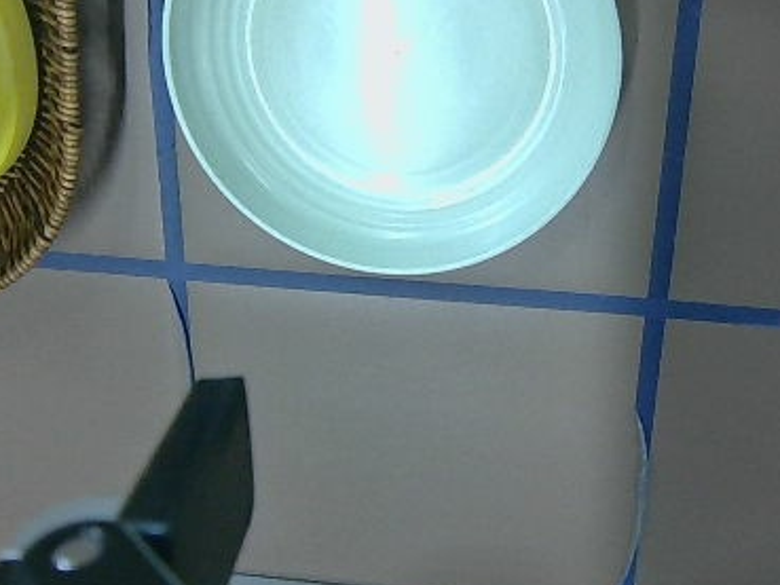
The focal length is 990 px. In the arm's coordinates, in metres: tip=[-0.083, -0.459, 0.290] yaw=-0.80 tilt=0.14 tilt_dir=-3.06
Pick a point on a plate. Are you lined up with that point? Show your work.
Plate: at (394, 32)
Going straight down, the gripper lands at: (573, 45)
Error right in the image: about -0.079 m
Error up in the image: about 0.005 m
Image right, in the arm's axes = (cos(yaw), sin(yaw)) = (cos(-0.80), sin(-0.80)) = (0.697, -0.717)
Image up, in the arm's axes = (-sin(yaw), cos(yaw)) = (0.717, 0.697)
Move = error right * image right + error up * image up = -0.079 * (0.697, -0.717) + 0.005 * (0.717, 0.697) = (-0.051, 0.060) m
Goal = tip + move = (-0.083, -0.459) + (-0.051, 0.060) = (-0.134, -0.399) m
Length of the move = sqrt((-0.051)^2 + 0.060^2) = 0.079 m
Lined up (within 0.02 m)? 0.079 >= 0.02, so no
